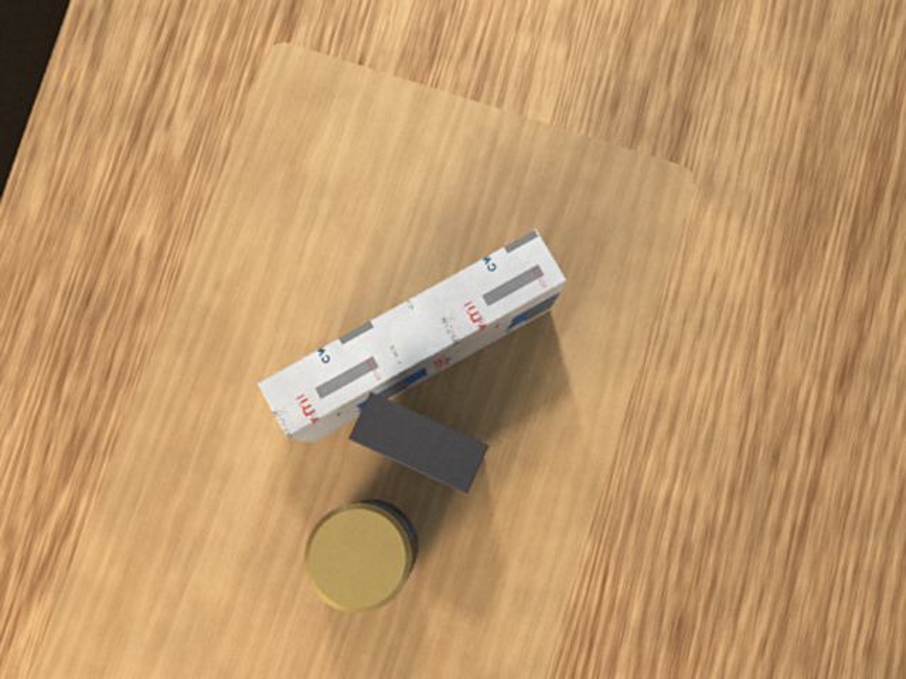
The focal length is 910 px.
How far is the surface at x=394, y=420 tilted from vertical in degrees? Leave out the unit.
90
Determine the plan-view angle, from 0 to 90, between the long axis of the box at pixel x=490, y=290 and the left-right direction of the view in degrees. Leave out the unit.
29
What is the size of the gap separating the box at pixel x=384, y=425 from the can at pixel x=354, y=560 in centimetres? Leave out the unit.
3.4
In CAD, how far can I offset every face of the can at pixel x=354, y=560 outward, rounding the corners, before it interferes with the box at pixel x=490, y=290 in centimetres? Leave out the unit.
5.9
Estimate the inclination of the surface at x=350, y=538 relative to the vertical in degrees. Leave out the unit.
90
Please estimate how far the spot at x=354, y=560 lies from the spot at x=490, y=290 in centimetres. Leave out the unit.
20.9
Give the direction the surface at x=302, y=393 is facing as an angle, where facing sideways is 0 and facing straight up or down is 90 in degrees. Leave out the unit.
90
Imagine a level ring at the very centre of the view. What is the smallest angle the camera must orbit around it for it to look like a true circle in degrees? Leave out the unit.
8
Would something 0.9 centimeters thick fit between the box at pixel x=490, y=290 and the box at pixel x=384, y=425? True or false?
false
